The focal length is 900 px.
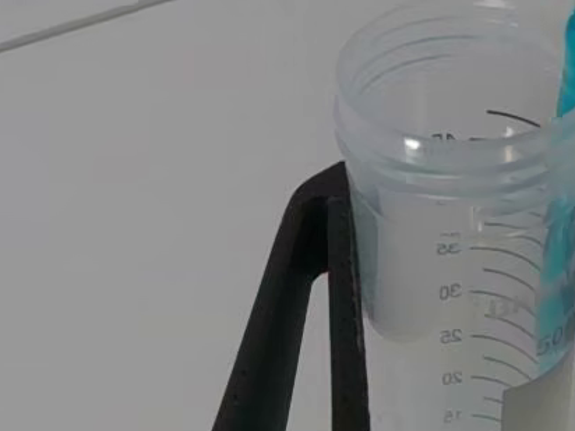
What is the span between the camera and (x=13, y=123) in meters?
0.41

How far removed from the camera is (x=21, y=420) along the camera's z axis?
1.212ft

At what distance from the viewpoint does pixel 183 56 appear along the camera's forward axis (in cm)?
40.7

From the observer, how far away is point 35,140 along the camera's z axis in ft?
1.33

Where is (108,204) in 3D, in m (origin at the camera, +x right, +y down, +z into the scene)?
(-0.074, -0.005, 0.391)

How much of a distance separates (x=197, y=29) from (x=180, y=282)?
11.5 cm

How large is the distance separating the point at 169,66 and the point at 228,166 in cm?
5.6

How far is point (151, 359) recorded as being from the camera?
14.52 inches

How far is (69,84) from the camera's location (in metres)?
0.41

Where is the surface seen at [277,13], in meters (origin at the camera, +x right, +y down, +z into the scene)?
(-0.003, -0.090, 0.405)

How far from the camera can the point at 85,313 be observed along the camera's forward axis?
0.38 metres

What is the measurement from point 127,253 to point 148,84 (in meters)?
0.08

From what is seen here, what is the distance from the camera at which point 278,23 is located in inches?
15.91
